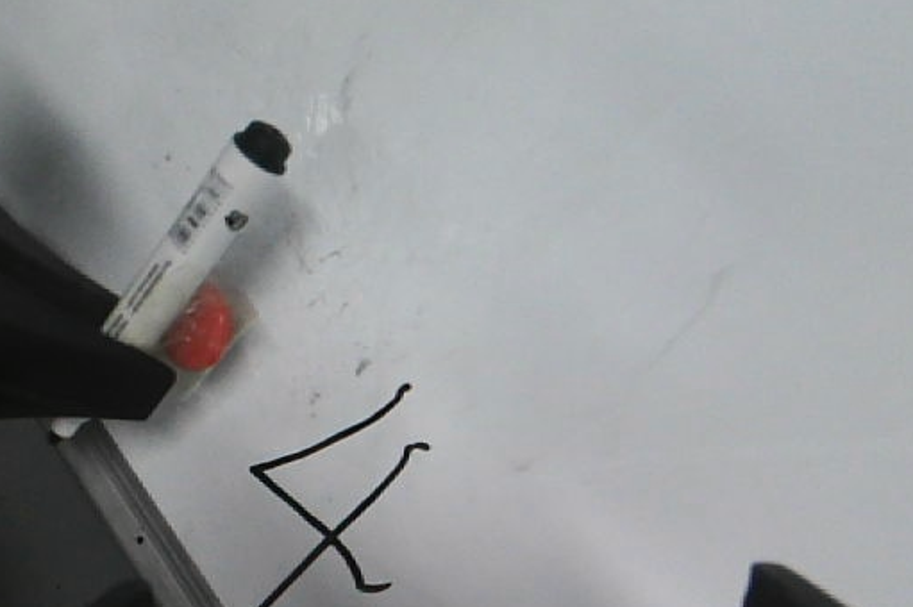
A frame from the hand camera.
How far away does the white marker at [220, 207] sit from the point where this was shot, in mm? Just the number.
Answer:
240
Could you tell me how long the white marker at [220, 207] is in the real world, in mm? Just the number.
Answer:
73
